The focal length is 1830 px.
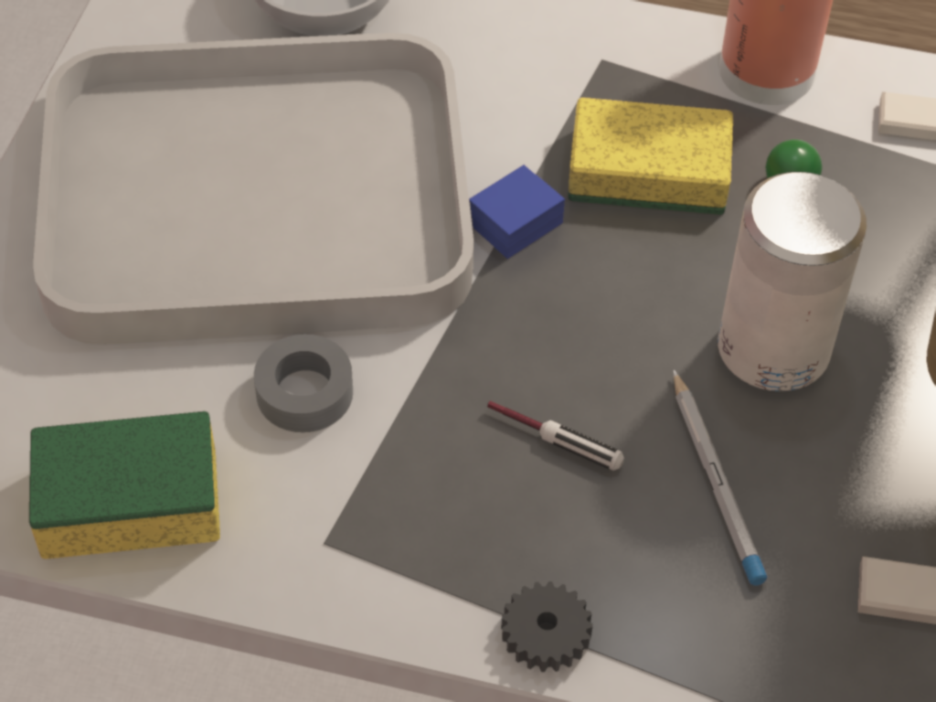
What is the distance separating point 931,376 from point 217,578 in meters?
0.39

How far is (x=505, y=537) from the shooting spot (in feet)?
3.27

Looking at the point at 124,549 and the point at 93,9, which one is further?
the point at 93,9

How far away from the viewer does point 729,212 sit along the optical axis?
3.750ft

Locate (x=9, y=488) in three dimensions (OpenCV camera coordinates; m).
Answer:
(-0.254, 0.076, 1.014)

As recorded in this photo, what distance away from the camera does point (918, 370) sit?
3.511 ft

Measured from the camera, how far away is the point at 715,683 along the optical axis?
0.95 metres

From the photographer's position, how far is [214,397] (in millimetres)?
1053

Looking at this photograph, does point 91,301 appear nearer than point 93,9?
Yes

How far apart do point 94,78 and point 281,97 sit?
0.400ft

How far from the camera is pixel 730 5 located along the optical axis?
1.17 metres

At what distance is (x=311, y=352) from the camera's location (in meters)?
1.05

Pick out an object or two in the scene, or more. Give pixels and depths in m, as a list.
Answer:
- screwdriver (568, 439): 1.023 m
- can (790, 280): 0.976 m

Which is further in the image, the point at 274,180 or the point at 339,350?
the point at 274,180

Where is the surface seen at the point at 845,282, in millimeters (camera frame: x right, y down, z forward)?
(204, -37, 991)

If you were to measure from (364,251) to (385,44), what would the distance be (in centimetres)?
16.0

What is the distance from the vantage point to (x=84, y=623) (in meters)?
1.86

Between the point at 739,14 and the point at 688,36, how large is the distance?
0.08m
